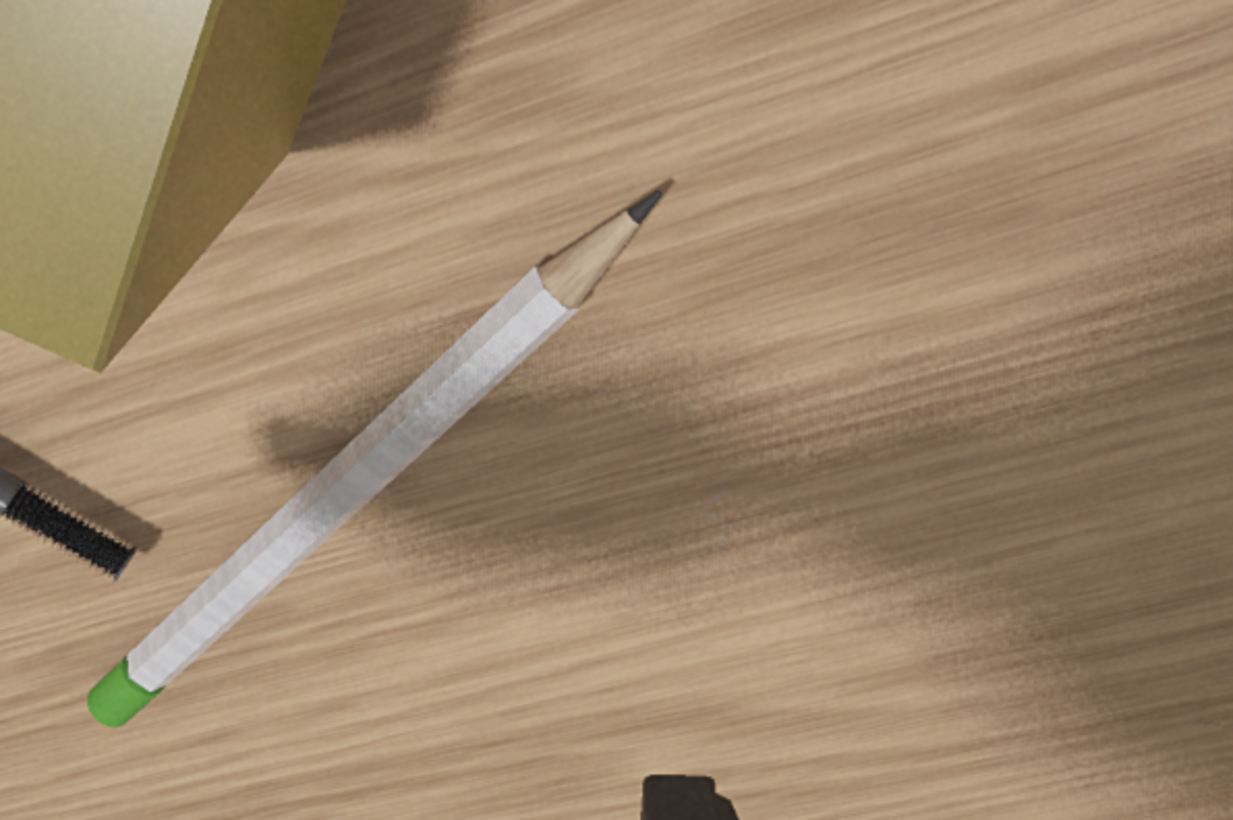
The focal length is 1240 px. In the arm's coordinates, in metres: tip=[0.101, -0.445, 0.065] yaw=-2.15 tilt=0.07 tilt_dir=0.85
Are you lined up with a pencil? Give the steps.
Pencil: at (365, 466)
Spot straight below the gripper: (420, 451)
Error right in the picture ≈ -0.005 m
Error up in the picture ≈ 0.003 m
Picture right, in the arm's axes = (cos(yaw), sin(yaw)) = (cos(-2.15), sin(-2.15)) = (-0.547, -0.837)
Picture up, in the arm's axes = (-sin(yaw), cos(yaw)) = (0.837, -0.547)
Move = error right × picture right + error up × picture up = -0.005 × (-0.547, -0.837) + 0.003 × (0.837, -0.547) = (0.005, 0.003) m
Target = tip + move = (0.101, -0.445) + (0.005, 0.003) = (0.106, -0.442) m
Length of the move = √(0.005² + 0.003²) = 0.006 m
Lined up (within 0.02 m)? 0.006 < 0.02, so yes
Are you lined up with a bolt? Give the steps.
Bolt: at (3, 489)
Spot straight below the gripper: (420, 451)
Error right in the picture ≈ -0.054 m
Error up in the picture ≈ -0.005 m
Picture right, in the arm's axes = (cos(yaw), sin(yaw)) = (cos(-2.15), sin(-2.15)) = (-0.547, -0.837)
Picture up, in the arm's axes = (-sin(yaw), cos(yaw)) = (0.837, -0.547)
Move = error right × picture right + error up × picture up = -0.054 × (-0.547, -0.837) + (-0.005) × (0.837, -0.547) = (0.025, 0.048) m
Target = tip + move = (0.101, -0.445) + (0.025, 0.048) = (0.126, -0.397) m
Length of the move = √(0.025² + 0.048²) = 0.054 m
Lined up (within 0.02 m)? 0.054 ≥ 0.02, so no
